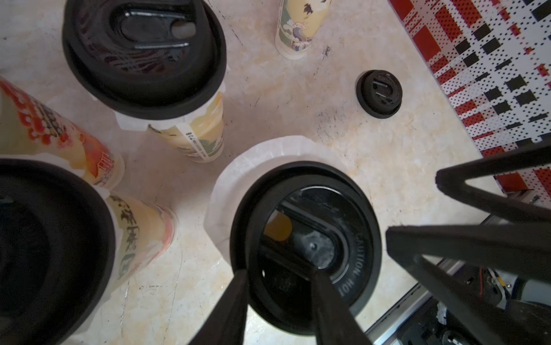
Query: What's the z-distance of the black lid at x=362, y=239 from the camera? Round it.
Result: ~4in.
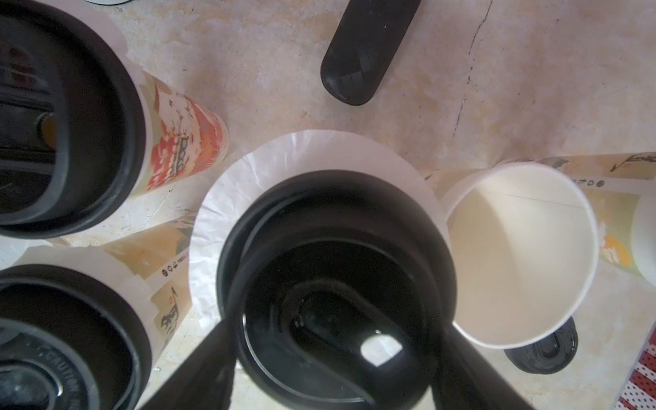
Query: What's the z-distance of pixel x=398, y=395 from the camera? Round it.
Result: ~4in.
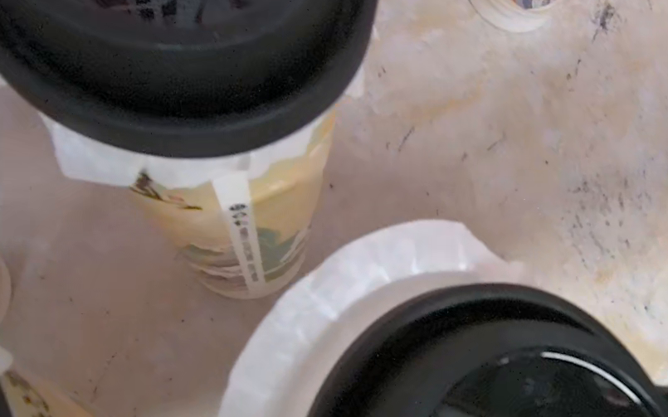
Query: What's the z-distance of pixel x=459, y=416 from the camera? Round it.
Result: ~4in.
